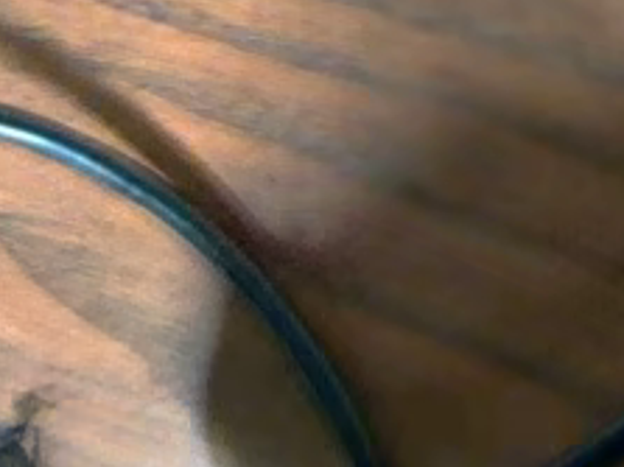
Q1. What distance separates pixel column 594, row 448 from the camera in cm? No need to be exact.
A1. Estimated at 10 centimetres.

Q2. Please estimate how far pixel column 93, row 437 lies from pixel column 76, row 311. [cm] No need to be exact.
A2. About 2 centimetres, straight-line.

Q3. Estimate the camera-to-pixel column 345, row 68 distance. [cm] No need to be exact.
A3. I'd estimate 11 centimetres.

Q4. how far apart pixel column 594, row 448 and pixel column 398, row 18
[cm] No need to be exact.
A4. The distance is about 6 centimetres.

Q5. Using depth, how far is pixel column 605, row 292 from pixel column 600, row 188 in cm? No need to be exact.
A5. approx 1 centimetre

